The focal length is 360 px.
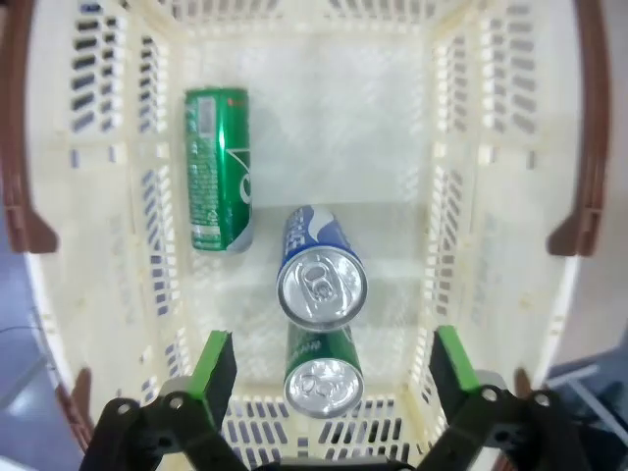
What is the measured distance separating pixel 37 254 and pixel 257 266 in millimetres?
218

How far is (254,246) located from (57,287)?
0.199m

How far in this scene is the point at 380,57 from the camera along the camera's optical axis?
27.8 cm

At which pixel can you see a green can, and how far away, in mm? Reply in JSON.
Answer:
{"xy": [218, 170], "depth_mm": 253}

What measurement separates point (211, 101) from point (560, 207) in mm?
230

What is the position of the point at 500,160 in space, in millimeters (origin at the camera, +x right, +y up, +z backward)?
(111, 48, -187)

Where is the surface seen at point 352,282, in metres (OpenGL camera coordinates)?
(0.022, -0.022, -0.193)

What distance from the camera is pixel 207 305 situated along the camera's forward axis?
0.337 m

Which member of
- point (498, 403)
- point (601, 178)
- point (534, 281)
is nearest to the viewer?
point (498, 403)

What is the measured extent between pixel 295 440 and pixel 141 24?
1.202 feet

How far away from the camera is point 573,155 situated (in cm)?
12.0

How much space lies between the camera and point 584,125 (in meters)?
0.109

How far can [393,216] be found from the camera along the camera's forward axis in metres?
0.318

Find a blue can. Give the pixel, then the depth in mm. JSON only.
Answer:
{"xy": [321, 268], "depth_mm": 191}

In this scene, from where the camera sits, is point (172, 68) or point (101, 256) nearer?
point (101, 256)

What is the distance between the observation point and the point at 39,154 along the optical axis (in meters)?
0.119

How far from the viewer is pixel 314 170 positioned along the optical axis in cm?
30.5

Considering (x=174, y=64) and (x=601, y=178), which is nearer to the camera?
(x=601, y=178)

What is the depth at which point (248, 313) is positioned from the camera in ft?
1.117
